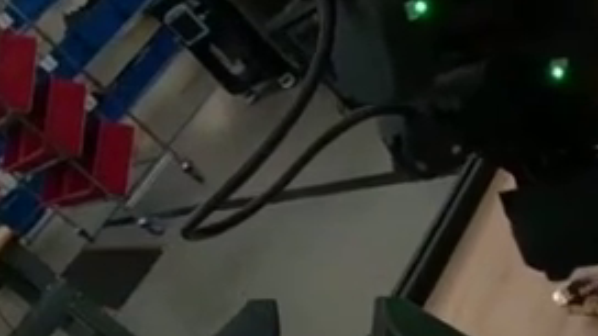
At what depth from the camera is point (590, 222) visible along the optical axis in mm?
305

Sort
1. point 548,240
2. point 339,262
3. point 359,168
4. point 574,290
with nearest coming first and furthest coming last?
point 548,240 < point 574,290 < point 339,262 < point 359,168

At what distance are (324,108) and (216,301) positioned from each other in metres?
1.154

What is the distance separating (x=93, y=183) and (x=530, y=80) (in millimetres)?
3611

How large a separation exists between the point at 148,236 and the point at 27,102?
100.4 cm

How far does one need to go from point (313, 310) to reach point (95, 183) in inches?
71.72

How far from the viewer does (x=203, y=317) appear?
2.893m

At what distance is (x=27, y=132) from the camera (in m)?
3.695

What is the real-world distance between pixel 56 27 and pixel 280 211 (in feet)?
8.784

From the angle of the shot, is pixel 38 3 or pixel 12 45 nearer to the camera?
pixel 12 45

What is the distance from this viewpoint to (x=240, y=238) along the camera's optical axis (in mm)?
3209

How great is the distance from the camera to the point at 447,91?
0.323 metres

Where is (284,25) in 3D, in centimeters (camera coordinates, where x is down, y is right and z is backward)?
(-64.6, -7.3, -328.7)

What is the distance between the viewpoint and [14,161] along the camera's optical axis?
3764mm

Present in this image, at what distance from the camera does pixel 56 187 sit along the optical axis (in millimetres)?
3878

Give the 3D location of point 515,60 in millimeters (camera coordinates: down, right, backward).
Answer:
(-47, 96, -327)

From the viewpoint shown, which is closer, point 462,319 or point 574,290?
point 574,290

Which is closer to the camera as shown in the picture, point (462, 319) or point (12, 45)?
point (462, 319)

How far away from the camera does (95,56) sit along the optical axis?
481.2 centimetres

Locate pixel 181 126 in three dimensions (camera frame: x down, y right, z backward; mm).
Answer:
(-294, -851, -5083)

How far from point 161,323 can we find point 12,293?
662 millimetres

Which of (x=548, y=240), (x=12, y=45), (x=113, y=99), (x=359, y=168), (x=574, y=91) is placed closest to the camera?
(x=548, y=240)

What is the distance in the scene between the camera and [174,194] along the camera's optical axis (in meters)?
4.272
